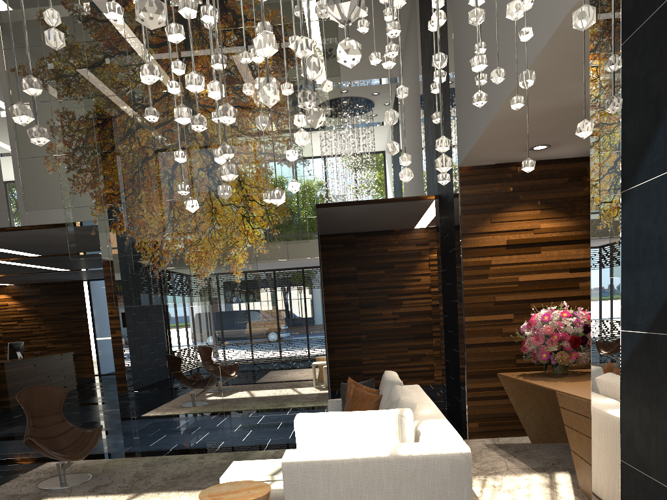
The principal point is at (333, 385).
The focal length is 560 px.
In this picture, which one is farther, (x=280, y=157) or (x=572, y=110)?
(x=280, y=157)

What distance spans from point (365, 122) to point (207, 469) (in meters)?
4.59

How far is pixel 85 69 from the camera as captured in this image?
606 centimetres

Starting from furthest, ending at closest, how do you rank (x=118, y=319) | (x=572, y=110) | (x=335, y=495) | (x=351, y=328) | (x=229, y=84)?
(x=351, y=328) > (x=118, y=319) > (x=229, y=84) > (x=572, y=110) > (x=335, y=495)

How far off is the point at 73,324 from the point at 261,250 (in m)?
11.3

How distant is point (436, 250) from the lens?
9912 millimetres

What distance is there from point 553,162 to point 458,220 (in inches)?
41.3

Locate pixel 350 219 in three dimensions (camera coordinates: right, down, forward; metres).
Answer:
(0.25, -2.48, 8.40)

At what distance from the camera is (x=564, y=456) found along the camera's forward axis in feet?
16.8

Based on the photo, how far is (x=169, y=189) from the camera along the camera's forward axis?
6.20 metres

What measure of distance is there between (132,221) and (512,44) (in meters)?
4.32

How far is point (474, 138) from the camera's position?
190 inches

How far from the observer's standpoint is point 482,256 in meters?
5.72

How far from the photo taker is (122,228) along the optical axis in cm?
628

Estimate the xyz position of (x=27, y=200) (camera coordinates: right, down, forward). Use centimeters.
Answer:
(-342, -206, 628)

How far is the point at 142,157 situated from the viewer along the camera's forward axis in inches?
243

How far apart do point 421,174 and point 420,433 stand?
4.58 metres

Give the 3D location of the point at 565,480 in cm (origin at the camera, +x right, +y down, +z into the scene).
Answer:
(184, 76, 446)

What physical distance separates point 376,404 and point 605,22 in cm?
303

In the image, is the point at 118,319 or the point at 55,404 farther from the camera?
the point at 118,319

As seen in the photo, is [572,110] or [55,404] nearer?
[572,110]

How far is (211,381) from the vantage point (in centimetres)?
740

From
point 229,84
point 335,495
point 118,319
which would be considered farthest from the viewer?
point 118,319
